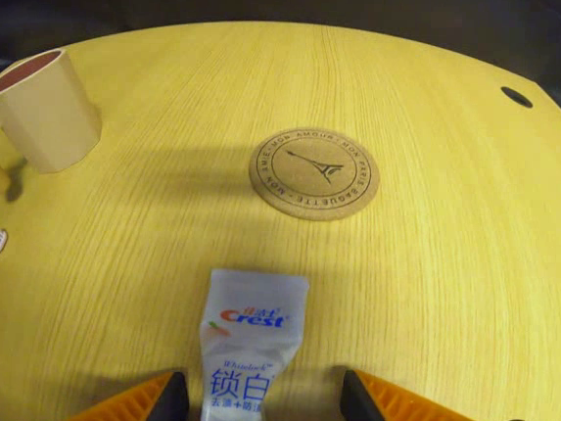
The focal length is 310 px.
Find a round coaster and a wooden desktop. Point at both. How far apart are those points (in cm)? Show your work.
Round coaster: at (314, 173), depth ~ 21.3 cm
Wooden desktop: at (474, 278), depth ~ 17.2 cm
Difference in the image plane ~ 13.2 cm
Depth difference = 21.3 - 17.2 = 4.1 cm
Straight-line distance = sqrt(difference in the image plane**2 + depth difference**2) = sqrt(13.2**2 + 4.1**2) = 13.8 cm
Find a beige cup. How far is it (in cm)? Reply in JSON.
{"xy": [43, 110], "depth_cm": 16.7}
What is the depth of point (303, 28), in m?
0.372
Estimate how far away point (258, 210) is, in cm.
20.1
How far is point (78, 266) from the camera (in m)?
0.181
